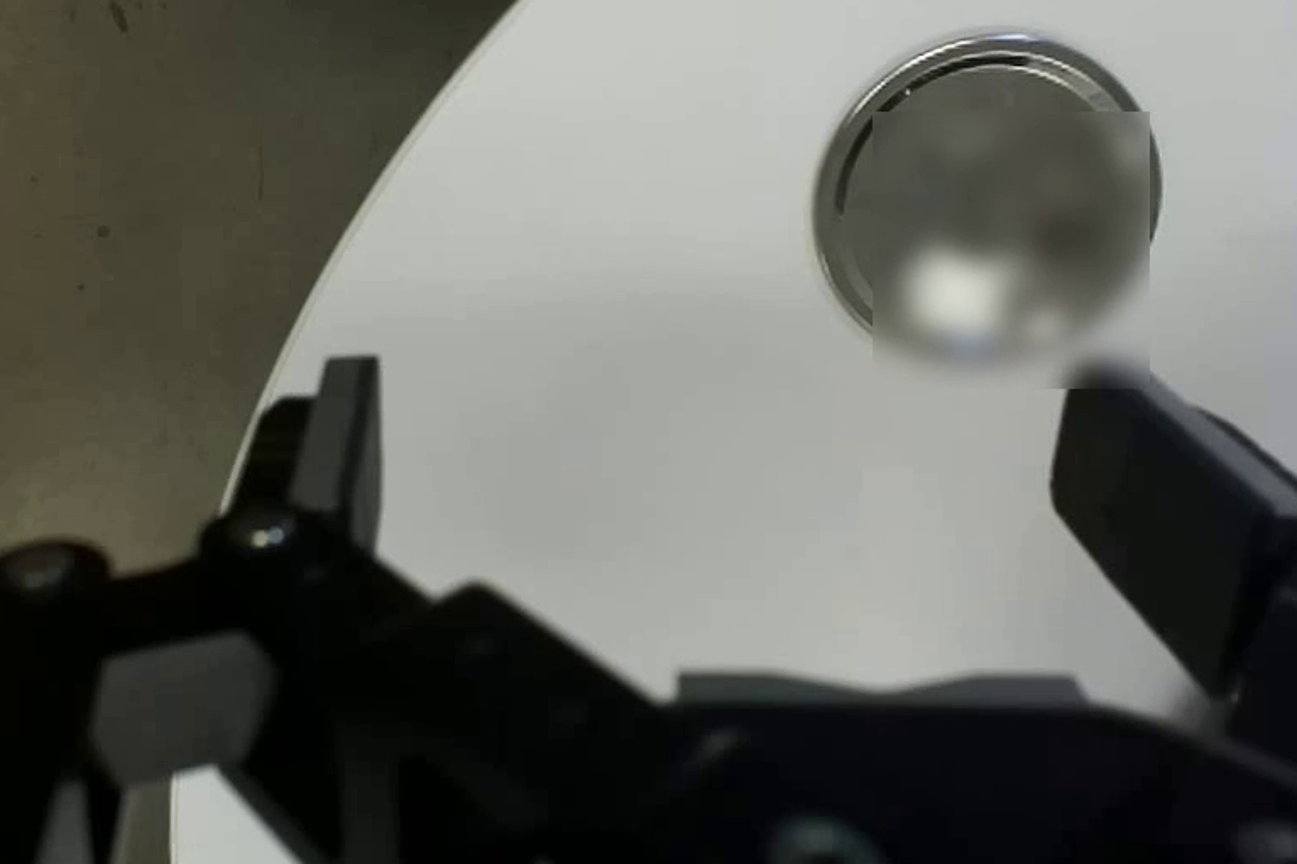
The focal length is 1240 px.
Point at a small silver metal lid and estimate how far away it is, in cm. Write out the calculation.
Position in the image: (988, 196)
Edge pixels: (814, 197), (1159, 197)
Size in pixels = 1159 - 814 = 345 px
Real size: about 10.3 cm
Depth = focal length * real size / size in pixels = 1240 * 10.3 / 345 = 37.0 cm
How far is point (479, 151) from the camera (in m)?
0.384
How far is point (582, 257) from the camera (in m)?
0.391
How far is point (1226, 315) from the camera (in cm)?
38.4
